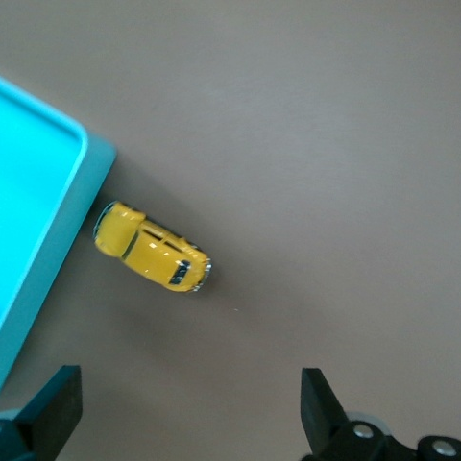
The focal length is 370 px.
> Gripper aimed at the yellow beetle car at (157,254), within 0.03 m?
no
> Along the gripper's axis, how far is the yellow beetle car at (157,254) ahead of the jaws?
6.4 in
